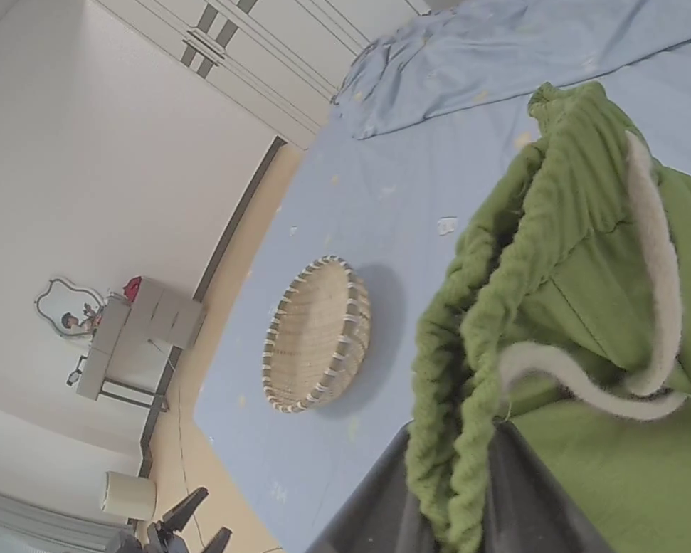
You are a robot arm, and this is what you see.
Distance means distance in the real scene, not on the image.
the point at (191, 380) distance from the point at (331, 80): 8ft
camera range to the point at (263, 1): 4ft
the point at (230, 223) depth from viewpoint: 11ft
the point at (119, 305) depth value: 9ft
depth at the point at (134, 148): 9ft
